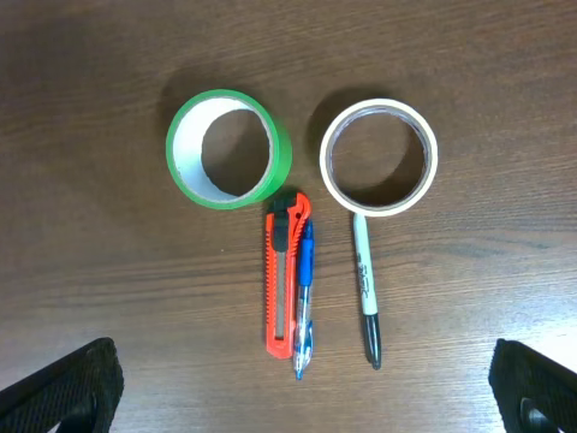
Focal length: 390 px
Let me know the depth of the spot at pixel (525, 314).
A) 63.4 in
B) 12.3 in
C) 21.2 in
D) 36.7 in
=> B
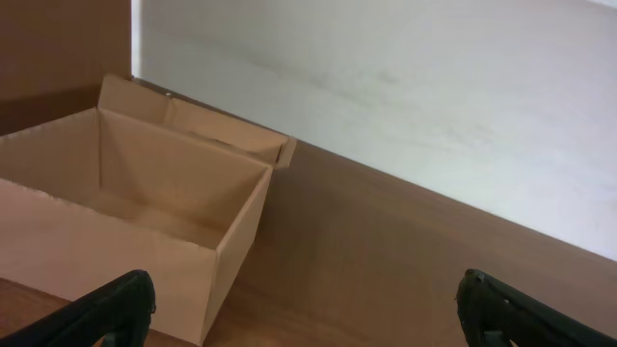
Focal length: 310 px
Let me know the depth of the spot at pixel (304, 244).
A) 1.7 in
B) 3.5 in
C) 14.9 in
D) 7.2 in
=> C
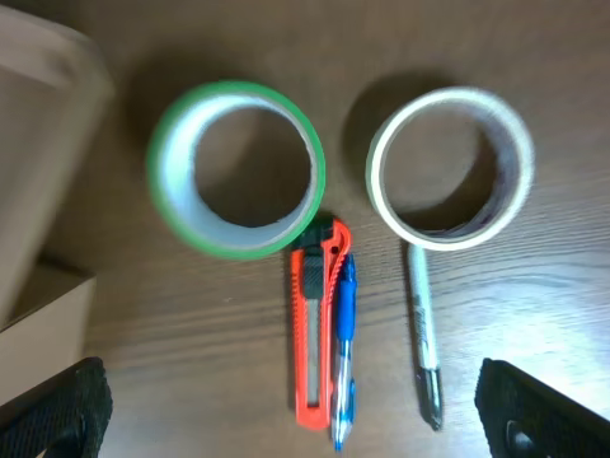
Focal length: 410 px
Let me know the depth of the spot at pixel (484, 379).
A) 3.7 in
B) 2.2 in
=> A
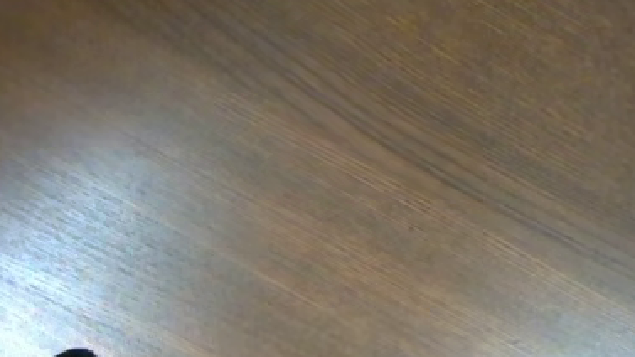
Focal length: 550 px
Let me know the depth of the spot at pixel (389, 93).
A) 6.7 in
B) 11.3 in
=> B
